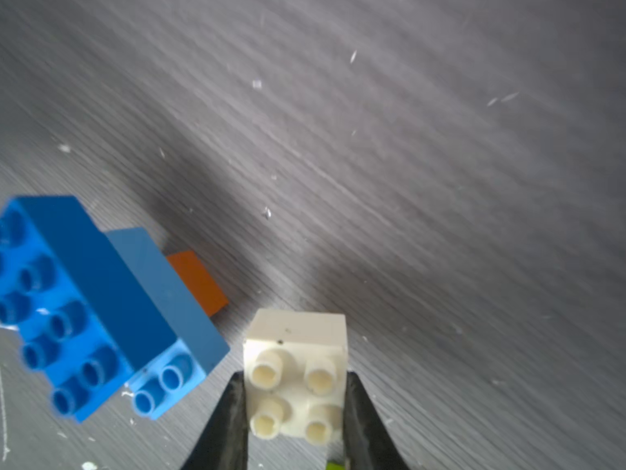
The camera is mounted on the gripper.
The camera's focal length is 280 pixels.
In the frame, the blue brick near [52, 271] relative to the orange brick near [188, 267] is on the left.
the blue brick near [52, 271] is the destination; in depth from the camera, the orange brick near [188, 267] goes closer
